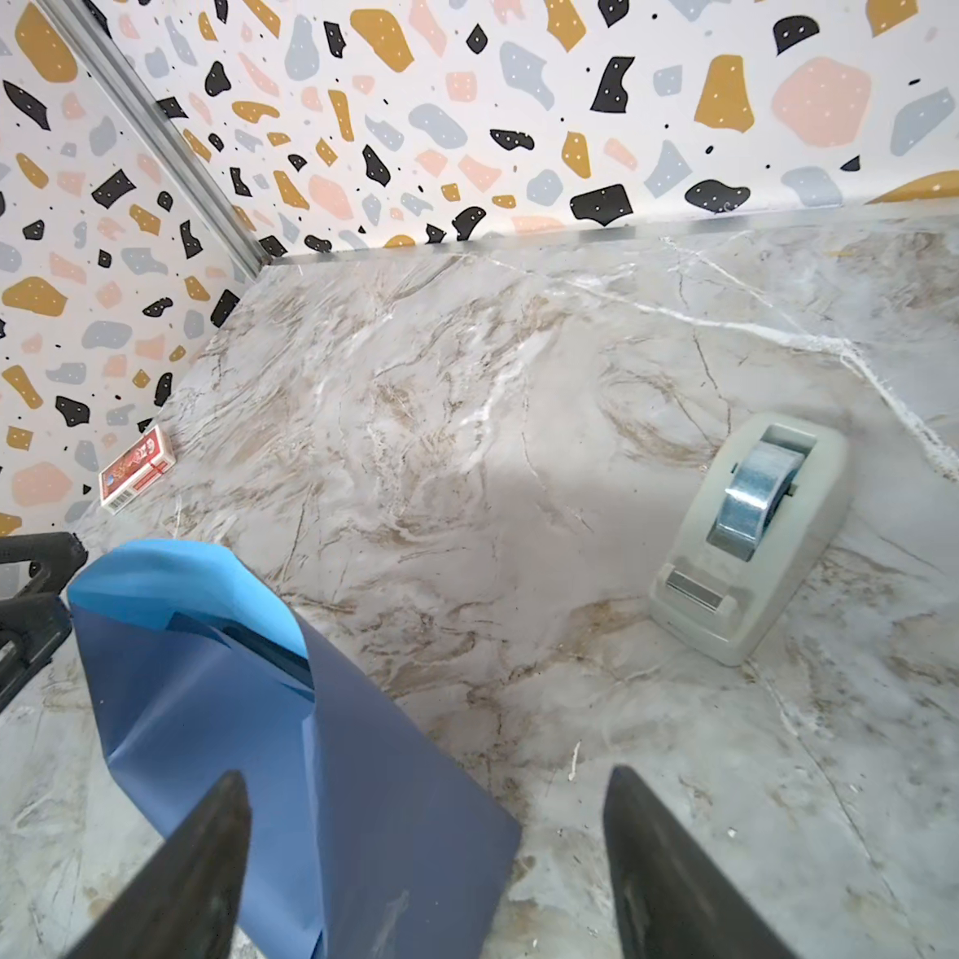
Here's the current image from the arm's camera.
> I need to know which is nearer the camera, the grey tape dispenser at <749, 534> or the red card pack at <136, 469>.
The grey tape dispenser.
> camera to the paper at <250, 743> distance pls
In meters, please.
0.228 m, roughly.
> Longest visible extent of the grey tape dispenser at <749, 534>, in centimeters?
Estimated 12.1 cm.
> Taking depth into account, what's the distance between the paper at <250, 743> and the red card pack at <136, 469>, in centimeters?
Somewhere around 47.1 cm.
